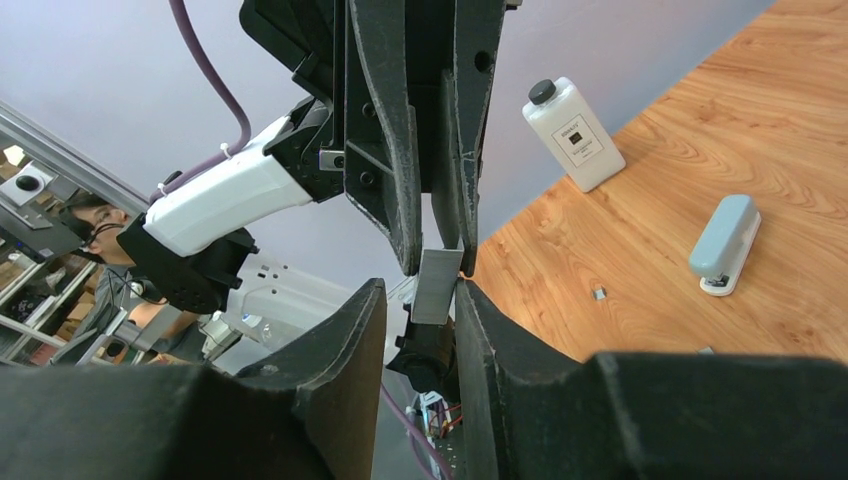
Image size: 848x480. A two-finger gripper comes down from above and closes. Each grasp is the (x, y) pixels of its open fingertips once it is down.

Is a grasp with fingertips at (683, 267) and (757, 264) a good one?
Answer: Yes

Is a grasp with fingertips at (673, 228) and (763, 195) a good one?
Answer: No

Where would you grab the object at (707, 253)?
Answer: [[692, 239], [768, 255]]

